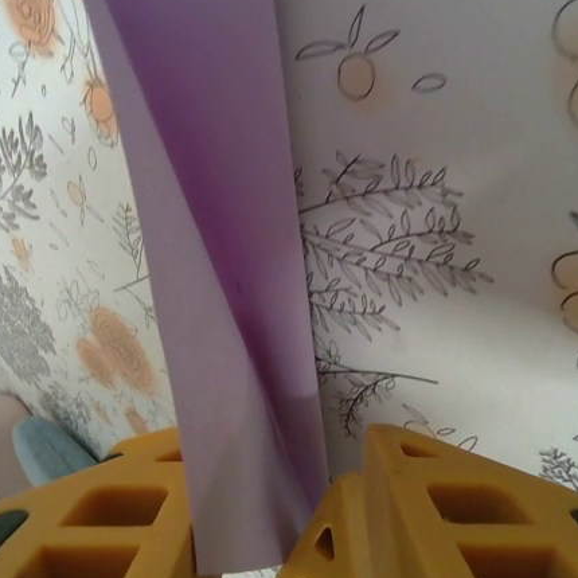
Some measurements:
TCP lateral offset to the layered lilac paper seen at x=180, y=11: Left 2.3cm
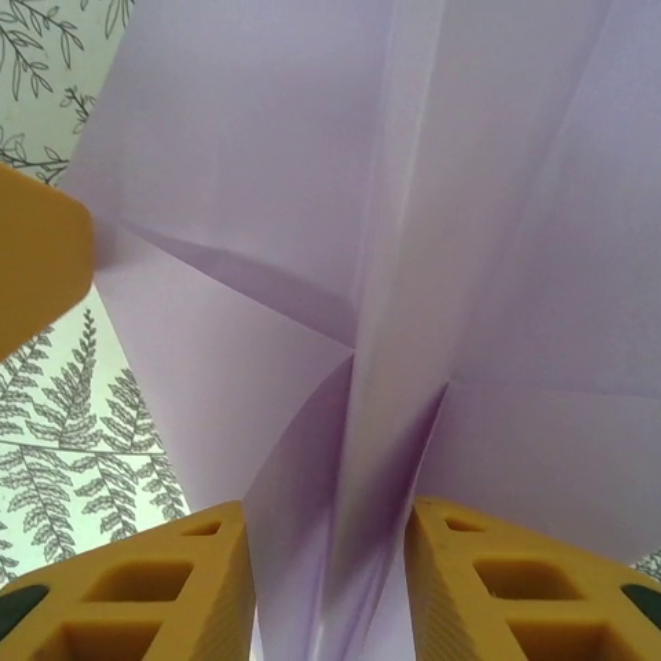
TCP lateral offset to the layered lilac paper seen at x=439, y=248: Right 2.1cm
